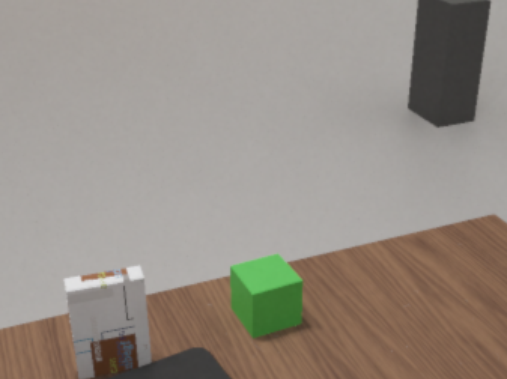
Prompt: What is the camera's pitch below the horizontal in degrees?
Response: 28°.

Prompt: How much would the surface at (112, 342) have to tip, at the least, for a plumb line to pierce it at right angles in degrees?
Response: 90°.

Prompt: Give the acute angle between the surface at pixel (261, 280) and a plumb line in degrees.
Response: 90°.

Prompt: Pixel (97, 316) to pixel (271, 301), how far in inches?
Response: 4.5 inches.

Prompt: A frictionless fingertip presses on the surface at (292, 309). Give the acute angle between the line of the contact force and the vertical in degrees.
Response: 90°.

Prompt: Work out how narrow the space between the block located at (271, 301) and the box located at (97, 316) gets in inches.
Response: 2.6 inches.

